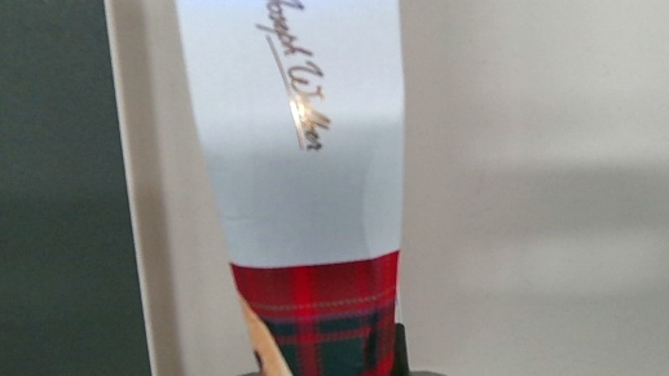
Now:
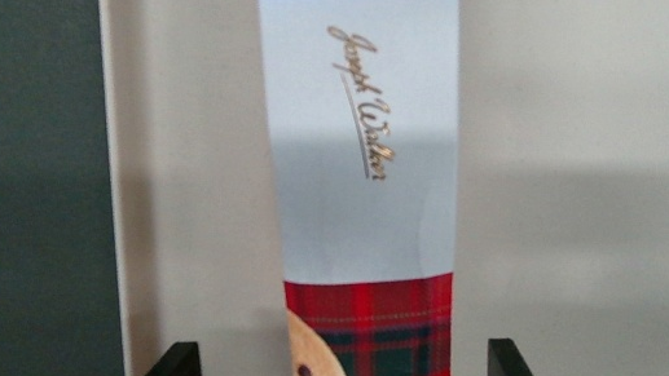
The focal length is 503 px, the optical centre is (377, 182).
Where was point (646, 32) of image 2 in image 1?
out of view
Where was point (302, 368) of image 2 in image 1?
moved
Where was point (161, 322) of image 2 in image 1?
[167, 224]
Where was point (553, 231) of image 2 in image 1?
[514, 127]
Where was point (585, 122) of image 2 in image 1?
[537, 22]
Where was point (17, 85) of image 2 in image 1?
[33, 16]
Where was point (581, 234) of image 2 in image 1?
[541, 128]
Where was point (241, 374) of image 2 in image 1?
hidden
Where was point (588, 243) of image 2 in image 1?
[548, 137]
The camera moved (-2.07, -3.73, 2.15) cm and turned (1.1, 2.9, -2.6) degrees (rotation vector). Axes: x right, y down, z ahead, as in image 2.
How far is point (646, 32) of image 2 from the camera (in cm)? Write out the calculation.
Match in image 1: out of view, so can't triangulate
Depth by eye ≈ 18.7 cm
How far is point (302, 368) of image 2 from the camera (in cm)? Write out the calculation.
Match in image 1: it moved, so can't triangulate
Depth by eye ≈ 13.0 cm
